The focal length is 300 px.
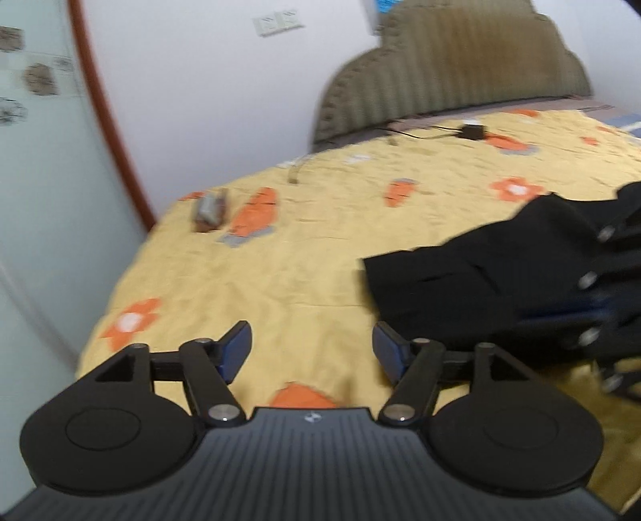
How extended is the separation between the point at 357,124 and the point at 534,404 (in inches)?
47.75

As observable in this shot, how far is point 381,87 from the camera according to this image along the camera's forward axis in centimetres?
106.2

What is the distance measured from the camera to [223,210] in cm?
55.9

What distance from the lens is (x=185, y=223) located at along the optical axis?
0.60 metres

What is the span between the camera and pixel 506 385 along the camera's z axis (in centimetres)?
6.1

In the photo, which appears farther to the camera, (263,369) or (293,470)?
(263,369)

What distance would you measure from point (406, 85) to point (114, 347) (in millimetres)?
1297

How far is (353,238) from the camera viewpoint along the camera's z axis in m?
0.39

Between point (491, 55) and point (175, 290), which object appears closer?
point (175, 290)

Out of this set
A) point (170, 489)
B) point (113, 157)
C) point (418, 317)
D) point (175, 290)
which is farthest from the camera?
point (113, 157)

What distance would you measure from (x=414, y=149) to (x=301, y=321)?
527mm

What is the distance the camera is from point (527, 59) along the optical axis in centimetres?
105.4

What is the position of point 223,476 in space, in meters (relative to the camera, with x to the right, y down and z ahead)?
(-0.016, 0.040, 0.040)

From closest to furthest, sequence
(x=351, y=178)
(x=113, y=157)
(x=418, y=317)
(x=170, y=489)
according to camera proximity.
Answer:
(x=170, y=489) < (x=418, y=317) < (x=351, y=178) < (x=113, y=157)

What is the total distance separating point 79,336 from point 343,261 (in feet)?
2.28

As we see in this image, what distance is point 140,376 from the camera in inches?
2.82

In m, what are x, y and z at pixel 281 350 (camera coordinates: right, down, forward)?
(-0.028, 0.086, 0.250)

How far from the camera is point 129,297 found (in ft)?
1.25

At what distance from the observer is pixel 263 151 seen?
3.737ft

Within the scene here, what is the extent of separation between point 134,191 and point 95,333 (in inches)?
36.27

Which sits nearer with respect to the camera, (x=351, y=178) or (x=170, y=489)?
(x=170, y=489)

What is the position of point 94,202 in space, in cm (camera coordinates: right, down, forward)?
(-75.7, -17.5, 82.1)

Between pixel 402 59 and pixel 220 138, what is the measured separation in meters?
0.82
